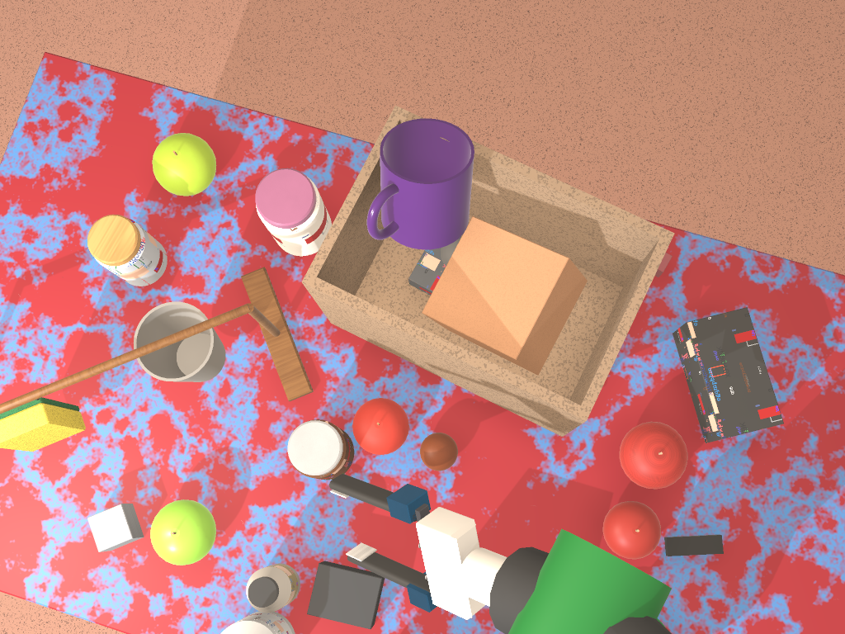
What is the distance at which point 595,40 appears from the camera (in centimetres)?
193.3

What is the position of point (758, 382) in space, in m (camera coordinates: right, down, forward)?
(0.361, 0.071, 1.059)

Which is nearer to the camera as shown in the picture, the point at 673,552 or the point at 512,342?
the point at 512,342

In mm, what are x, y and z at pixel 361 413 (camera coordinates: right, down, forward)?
(-67, 107, 1091)

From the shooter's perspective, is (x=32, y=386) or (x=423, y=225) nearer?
(x=423, y=225)

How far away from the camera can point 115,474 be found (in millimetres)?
1139

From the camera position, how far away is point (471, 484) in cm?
112.2

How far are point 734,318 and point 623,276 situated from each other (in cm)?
12.8

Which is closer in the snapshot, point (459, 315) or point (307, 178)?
point (459, 315)

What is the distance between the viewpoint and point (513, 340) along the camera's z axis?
0.946 metres

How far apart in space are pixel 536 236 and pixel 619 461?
272mm

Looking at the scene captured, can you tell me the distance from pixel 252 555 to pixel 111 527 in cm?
15.8

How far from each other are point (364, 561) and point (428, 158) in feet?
1.341

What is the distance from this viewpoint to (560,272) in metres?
0.945

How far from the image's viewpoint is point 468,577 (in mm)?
842

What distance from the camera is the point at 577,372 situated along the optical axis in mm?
1138

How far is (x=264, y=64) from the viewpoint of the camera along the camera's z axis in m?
1.950
